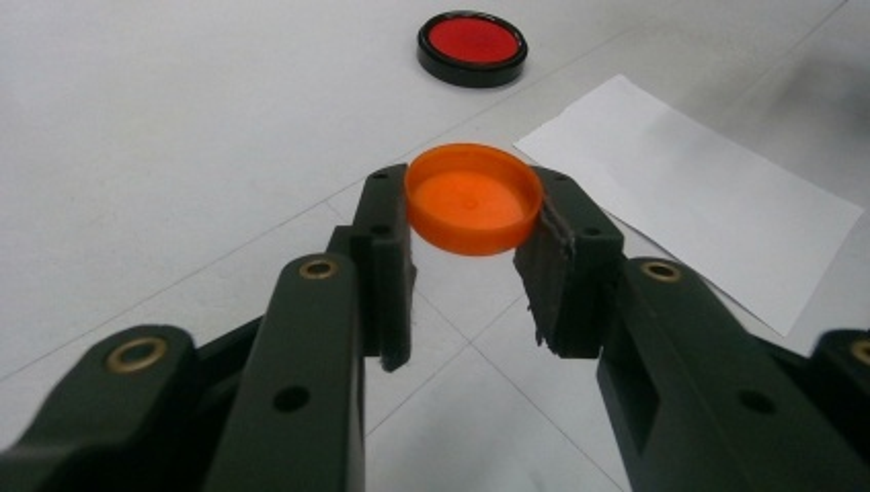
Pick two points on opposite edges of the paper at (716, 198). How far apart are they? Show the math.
Physical size ~ 14.9 cm
Edges: (578, 101), (822, 272)
Apparent size = sqrt((822 - 578)**2 + (272 - 101)**2) = 298 px
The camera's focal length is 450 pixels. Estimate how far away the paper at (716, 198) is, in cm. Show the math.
Depth = focal length * physical size / apparent size = 450 * 14.9 / 298 = 22.5 cm
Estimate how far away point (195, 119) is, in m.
0.228
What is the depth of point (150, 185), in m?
0.199
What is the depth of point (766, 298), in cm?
19.1
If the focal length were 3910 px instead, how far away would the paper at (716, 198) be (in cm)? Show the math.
Depth = focal length * physical size / apparent size = 3910 * 14.9 / 298 = 195.5 cm
